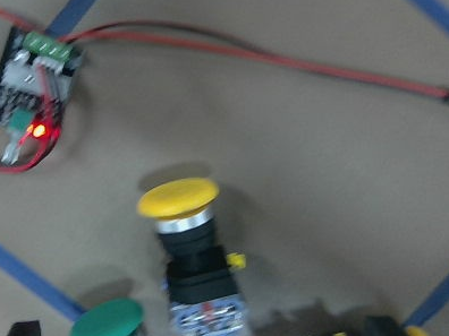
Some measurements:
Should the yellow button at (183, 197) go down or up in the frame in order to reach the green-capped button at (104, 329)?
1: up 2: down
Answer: 2
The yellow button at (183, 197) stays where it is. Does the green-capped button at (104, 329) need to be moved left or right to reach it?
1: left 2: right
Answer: 2
